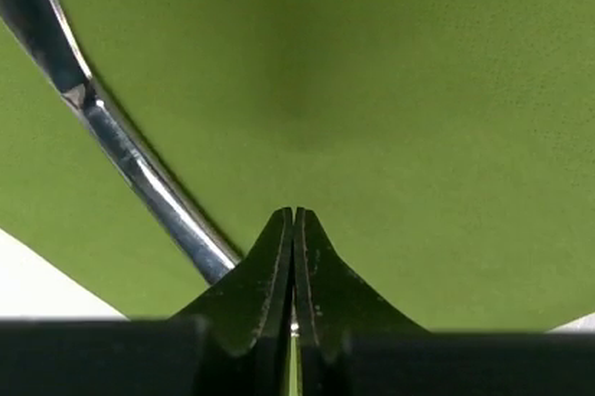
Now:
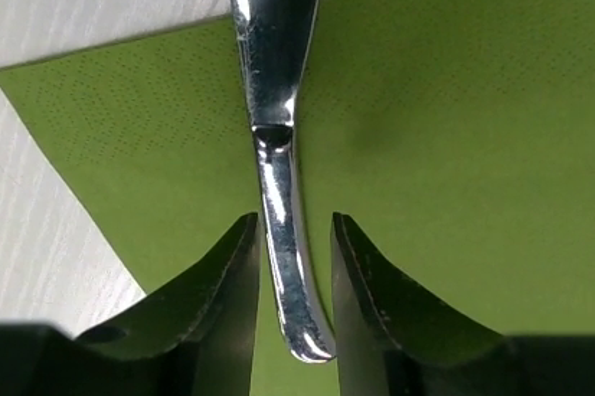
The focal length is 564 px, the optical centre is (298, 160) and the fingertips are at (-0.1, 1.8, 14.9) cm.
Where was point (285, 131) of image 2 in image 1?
[87, 87]
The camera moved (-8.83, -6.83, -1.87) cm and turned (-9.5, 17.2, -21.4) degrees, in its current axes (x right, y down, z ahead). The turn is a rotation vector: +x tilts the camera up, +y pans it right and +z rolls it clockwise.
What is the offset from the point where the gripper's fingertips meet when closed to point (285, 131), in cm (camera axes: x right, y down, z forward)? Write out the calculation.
Same point in image 1: (87, 87)
Lens distortion: small
Without the rotation = (87, 87) rotated by (9.5, -17.2, 21.4) degrees = (-78, -158)
Shift in x = -78 - 285 = -363 px
Pixels from centre = -78 - 298 = -376 px
Depth = (focal length * move right - pixels from centre * move ahead) / shift = (564 * (-8.83) - (-376) * (-1.87)) / (-363) = (-4980.12 - 703.12) / (-363) = -5683.24 / (-363) = 15.7 cm
Right of the camera = (x - centre x) * depth / focal length = (285 - 298) * 15.7 / 564 = -0.4 cm
Down from the camera = (y - centre y) * depth / focal length = (131 - 160) * 15.7 / 564 = -0.8 cm
Offset = (right, down, depth) - fingertips = (-0.4, -0.8, 15.7) - (-0.1, 1.8, 14.9) = (-0.3, -2.6, 0.8) cm
Between the fingers? no
